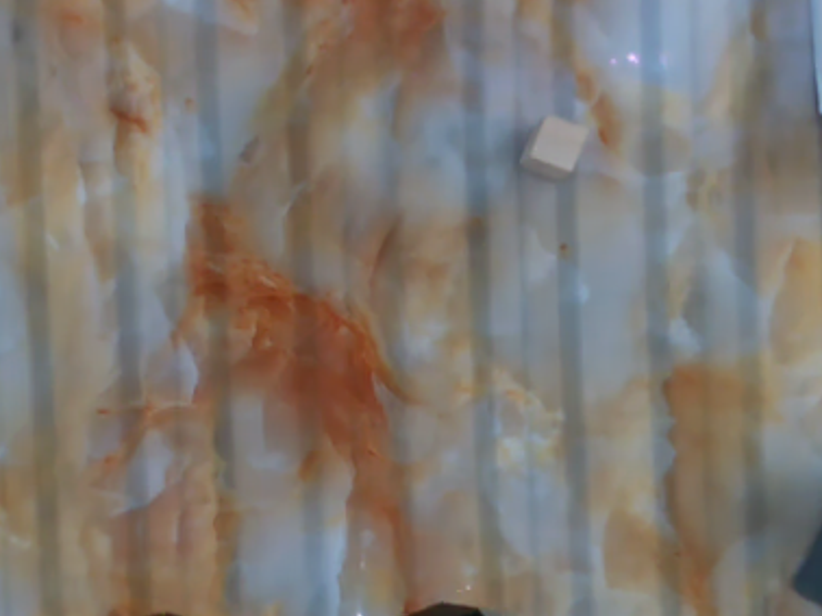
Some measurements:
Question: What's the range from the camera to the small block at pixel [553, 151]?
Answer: I'd estimate 42.7 centimeters.

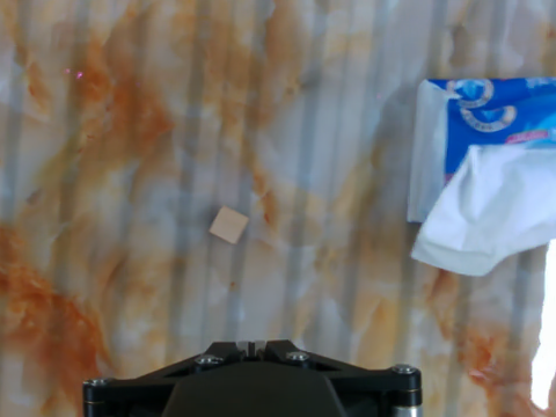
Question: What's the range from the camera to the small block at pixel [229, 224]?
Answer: I'd estimate 34.4 centimeters.

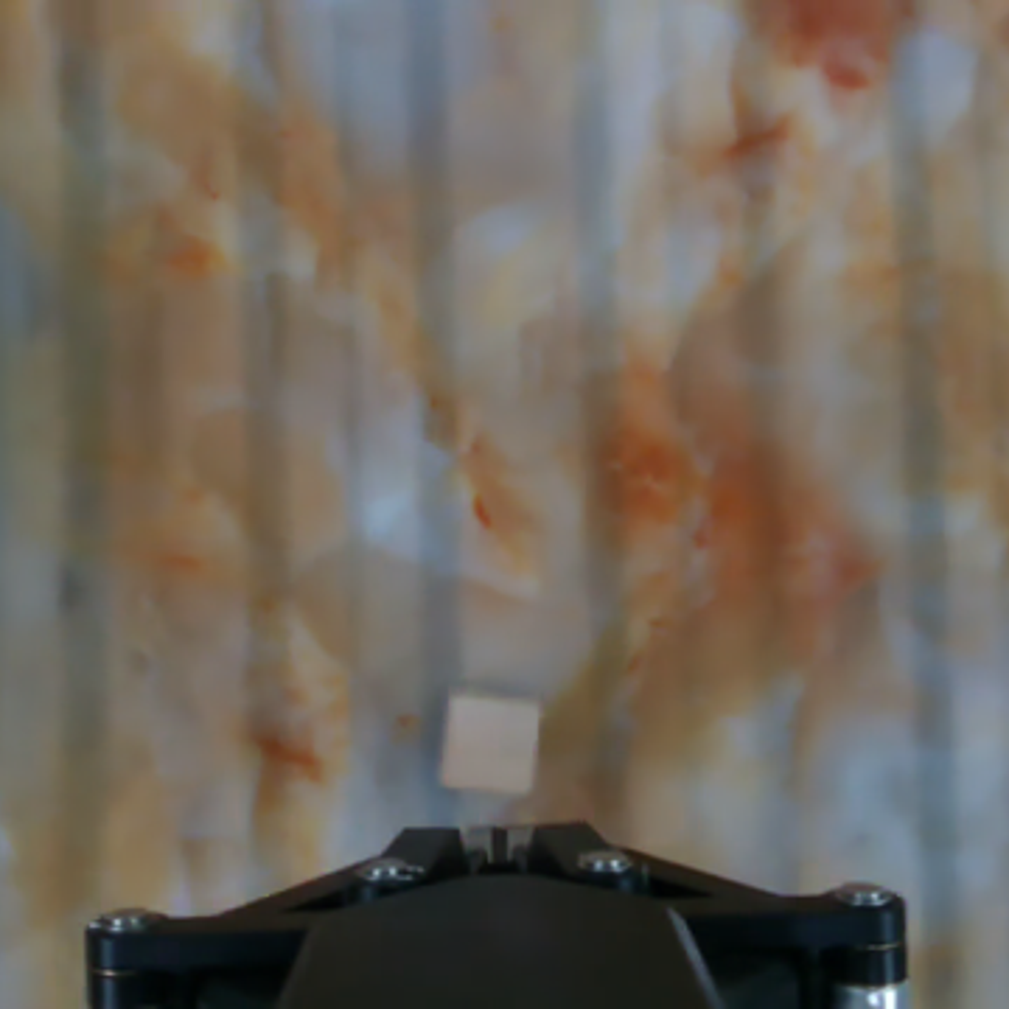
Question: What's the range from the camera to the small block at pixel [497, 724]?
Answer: I'd estimate 29.8 centimeters.

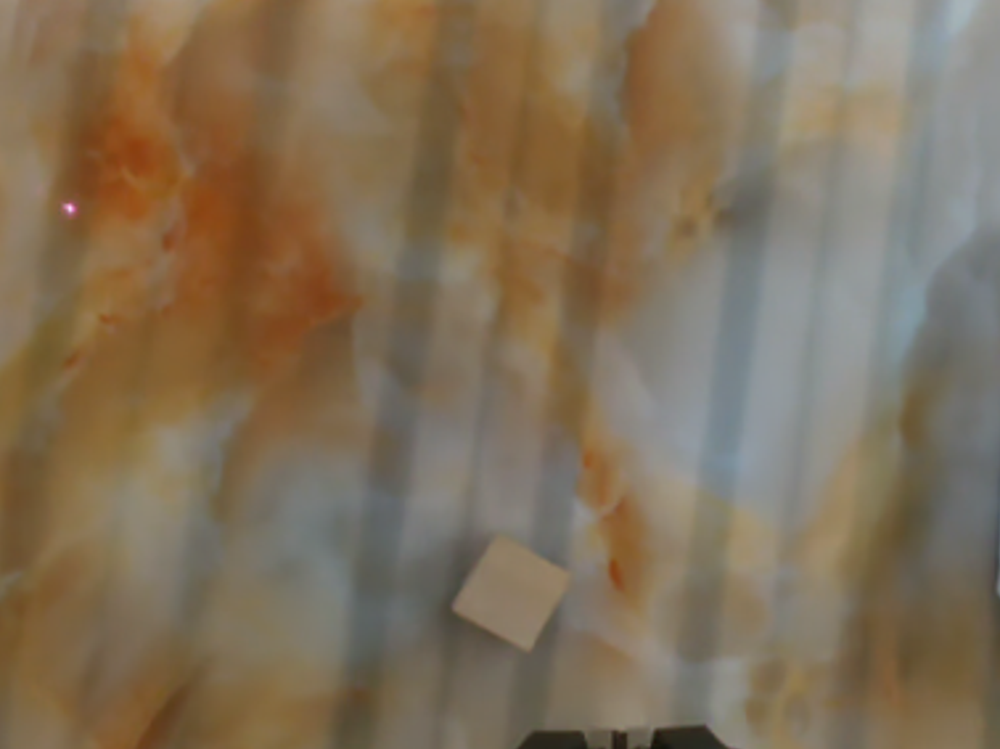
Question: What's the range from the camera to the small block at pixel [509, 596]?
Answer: I'd estimate 27.1 centimeters.

